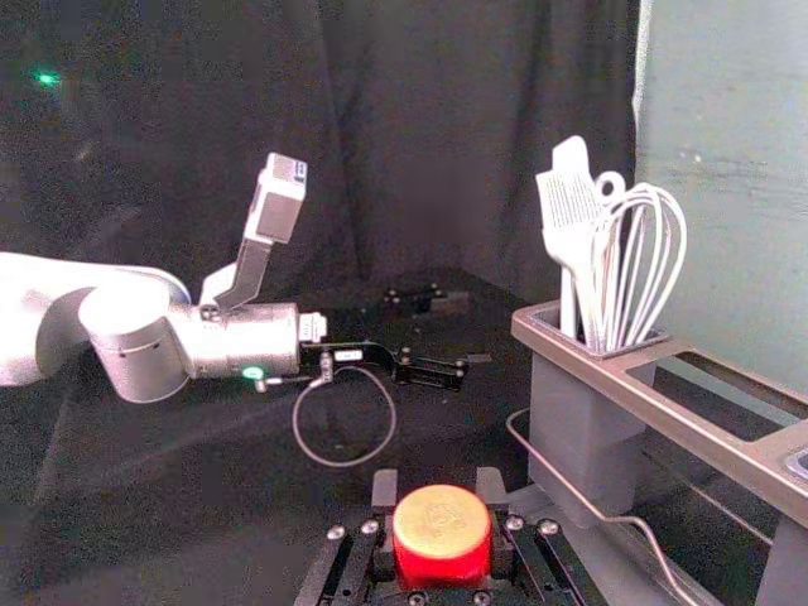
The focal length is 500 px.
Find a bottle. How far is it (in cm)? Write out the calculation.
Position in the image: (442, 538)
Opposite edges: (393, 538), (493, 532)
Size in the image = √((493 - 393)² + (538 - 532)²) = 100 px
True size ≈ 2.6 cm
Depth = focal length × true size / size in the image = 500 × 2.6 / 100 = 13.0 cm
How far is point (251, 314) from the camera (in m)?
0.38
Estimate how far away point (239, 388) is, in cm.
55.1
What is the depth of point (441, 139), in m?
0.82
